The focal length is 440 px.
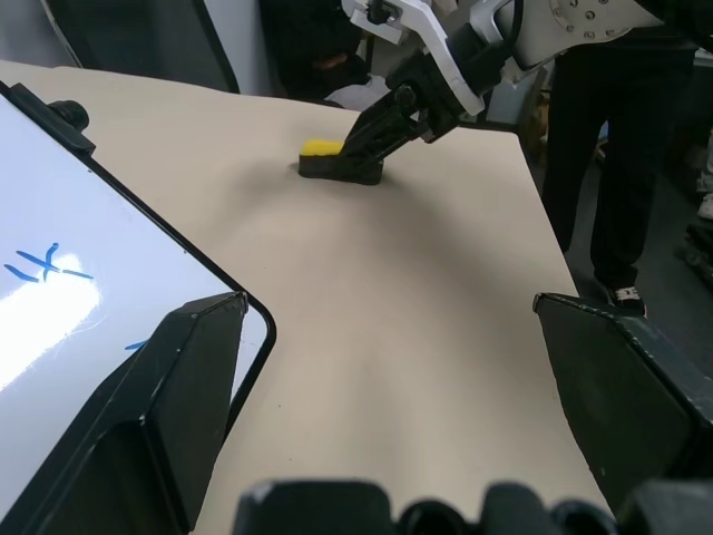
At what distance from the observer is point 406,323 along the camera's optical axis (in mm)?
247

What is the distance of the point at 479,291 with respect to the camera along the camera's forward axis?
27.6 cm

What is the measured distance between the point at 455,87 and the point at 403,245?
11.0 centimetres

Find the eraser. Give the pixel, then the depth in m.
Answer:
(324, 149), 0.376 m

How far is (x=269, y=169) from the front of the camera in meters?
0.37

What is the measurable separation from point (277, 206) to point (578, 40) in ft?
0.74

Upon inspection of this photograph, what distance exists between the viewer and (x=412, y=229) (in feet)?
1.06

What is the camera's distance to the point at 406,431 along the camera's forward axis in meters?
0.20

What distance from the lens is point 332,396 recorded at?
20.4 cm

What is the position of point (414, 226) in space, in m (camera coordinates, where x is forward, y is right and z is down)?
(0.325, 0.043, -0.031)

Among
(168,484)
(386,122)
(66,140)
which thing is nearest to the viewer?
(168,484)

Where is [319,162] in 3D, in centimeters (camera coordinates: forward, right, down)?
(37.1, -3.1, -9.0)

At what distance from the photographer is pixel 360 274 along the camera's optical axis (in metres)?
0.28

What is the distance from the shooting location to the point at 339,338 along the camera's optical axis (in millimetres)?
233

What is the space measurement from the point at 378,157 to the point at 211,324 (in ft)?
0.97

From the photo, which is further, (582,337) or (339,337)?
(339,337)

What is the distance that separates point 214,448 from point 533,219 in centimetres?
32.8

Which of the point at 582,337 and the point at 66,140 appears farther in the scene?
the point at 66,140
